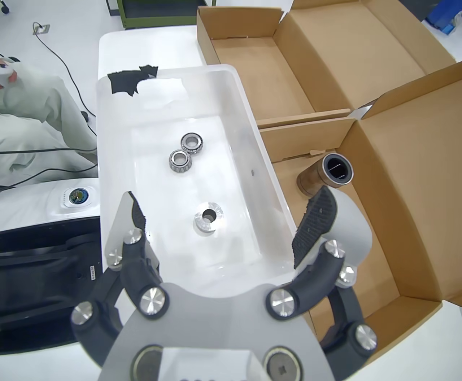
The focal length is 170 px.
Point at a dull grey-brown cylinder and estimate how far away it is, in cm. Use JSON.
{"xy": [332, 171], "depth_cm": 26.3}
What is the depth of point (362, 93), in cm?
30.2
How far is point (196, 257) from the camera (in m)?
0.255
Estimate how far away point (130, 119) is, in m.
0.296
